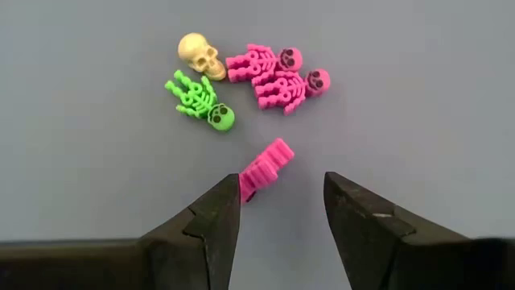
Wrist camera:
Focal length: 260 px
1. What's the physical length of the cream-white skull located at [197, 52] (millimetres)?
25
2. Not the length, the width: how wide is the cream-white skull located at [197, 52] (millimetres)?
13
